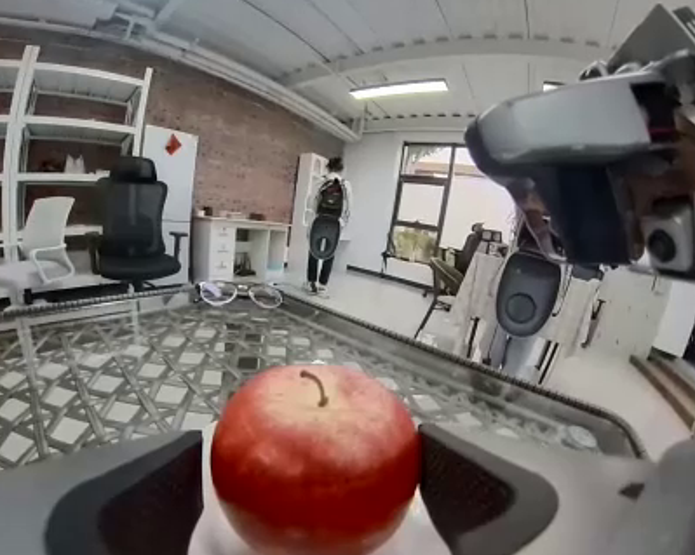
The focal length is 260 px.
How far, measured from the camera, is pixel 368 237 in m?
4.544

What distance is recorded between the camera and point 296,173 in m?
3.631

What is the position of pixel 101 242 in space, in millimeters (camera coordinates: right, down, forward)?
(-1487, -257, 1171)

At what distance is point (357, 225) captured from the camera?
459.4cm

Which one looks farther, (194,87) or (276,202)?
(276,202)

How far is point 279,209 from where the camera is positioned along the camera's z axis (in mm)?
3518

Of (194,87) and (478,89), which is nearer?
(194,87)

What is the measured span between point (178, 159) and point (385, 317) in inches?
89.32

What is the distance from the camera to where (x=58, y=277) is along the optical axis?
3.058 ft

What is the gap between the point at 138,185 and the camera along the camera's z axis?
1.302 m

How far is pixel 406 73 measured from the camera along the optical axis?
101.51 inches

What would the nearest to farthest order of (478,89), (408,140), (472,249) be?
(478,89) → (472,249) → (408,140)

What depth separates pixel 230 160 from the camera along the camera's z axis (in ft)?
8.753

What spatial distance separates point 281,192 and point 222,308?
3438 millimetres

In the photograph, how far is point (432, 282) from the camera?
4168 millimetres

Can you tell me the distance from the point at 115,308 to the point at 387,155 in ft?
15.031

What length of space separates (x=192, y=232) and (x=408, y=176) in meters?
3.396

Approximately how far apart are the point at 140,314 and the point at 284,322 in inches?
7.48

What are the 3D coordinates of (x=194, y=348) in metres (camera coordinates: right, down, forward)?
(-0.153, 0.072, 0.226)

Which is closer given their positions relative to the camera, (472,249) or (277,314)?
(277,314)

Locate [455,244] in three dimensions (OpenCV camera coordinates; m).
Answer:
(1.679, -0.522, 4.042)

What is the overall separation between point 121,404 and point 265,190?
11.277ft

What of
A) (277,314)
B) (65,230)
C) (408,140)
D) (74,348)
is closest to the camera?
(74,348)
